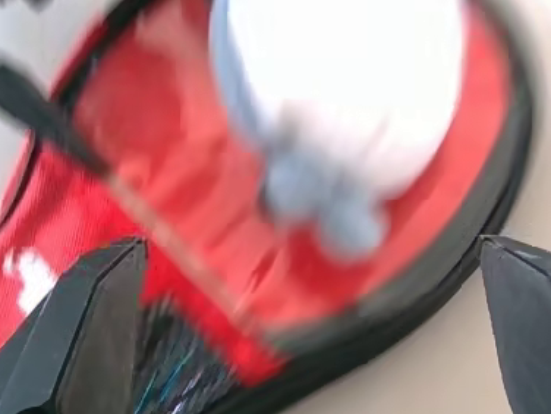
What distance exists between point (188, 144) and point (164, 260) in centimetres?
4.7

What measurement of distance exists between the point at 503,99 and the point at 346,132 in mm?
84

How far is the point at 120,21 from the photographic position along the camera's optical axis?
0.239 meters

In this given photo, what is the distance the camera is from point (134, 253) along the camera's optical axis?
0.110m

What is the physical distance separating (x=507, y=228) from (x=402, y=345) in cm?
5.5

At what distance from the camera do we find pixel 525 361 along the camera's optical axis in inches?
3.81

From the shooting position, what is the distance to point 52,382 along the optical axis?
0.246ft

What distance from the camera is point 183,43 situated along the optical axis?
0.236 m

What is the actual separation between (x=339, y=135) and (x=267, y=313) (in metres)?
0.066

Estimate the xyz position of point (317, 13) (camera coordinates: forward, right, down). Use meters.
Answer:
(0.162, 0.011, -0.053)

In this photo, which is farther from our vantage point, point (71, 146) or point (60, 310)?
point (71, 146)

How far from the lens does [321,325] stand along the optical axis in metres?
0.185

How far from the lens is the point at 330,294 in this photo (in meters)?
0.190

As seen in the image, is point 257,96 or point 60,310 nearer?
point 60,310

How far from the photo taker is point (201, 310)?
0.621 ft

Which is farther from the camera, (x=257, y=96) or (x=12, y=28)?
(x=12, y=28)

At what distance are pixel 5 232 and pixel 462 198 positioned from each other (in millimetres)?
164

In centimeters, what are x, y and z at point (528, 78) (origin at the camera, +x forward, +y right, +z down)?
(21.3, 9.2, -4.7)

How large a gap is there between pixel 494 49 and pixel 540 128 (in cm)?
3.4

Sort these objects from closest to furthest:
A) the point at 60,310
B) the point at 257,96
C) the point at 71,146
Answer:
the point at 60,310
the point at 257,96
the point at 71,146

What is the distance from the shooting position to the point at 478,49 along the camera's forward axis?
0.218 m

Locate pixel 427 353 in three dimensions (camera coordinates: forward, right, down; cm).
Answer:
(19.1, 5.0, 4.8)

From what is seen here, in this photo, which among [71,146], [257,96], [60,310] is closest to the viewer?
[60,310]
